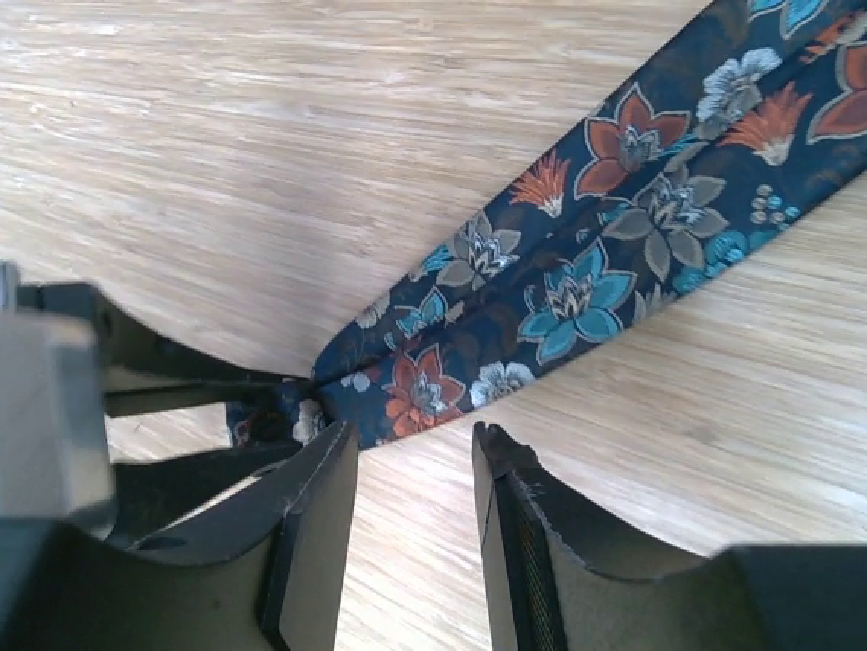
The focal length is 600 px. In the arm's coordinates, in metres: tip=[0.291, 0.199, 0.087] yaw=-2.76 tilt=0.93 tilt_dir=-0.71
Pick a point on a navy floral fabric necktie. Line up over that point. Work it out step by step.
Navy floral fabric necktie: pixel (774, 99)
Going straight down, the gripper lands at: (521, 402)
Offset right in the image: about 0.075 m
Offset up in the image: about 0.085 m
Image right, in the arm's axes = (cos(yaw), sin(yaw)) = (cos(-2.76), sin(-2.76)) = (-0.928, -0.372)
Image up, in the arm's axes = (-sin(yaw), cos(yaw)) = (0.372, -0.928)
Move = offset right * image right + offset up * image up = 0.075 * (-0.928, -0.372) + 0.085 * (0.372, -0.928) = (-0.038, -0.107) m
Goal = tip + move = (0.291, 0.199) + (-0.038, -0.107) = (0.253, 0.092) m
Length of the move = sqrt((-0.038)^2 + (-0.107)^2) = 0.114 m
Lined up already (within 0.02 m)? 0.114 >= 0.02, so no
